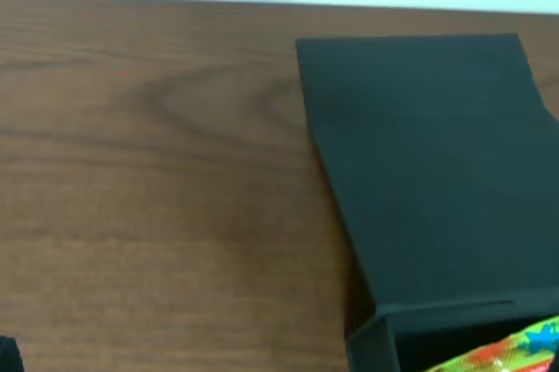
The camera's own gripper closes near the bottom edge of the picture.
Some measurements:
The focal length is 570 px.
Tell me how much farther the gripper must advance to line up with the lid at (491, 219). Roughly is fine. 24 cm
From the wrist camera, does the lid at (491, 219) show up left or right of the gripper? right
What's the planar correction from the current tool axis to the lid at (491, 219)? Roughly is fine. right 13 cm, down 11 cm
